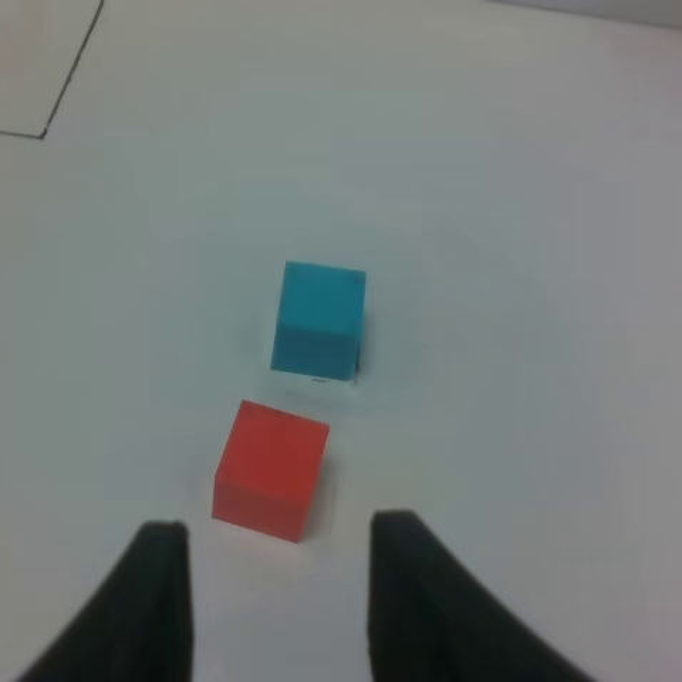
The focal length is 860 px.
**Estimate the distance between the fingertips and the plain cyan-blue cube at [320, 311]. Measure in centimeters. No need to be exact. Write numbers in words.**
thirty centimetres

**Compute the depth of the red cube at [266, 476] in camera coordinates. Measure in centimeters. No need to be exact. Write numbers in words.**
thirty-six centimetres

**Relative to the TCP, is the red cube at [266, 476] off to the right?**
yep

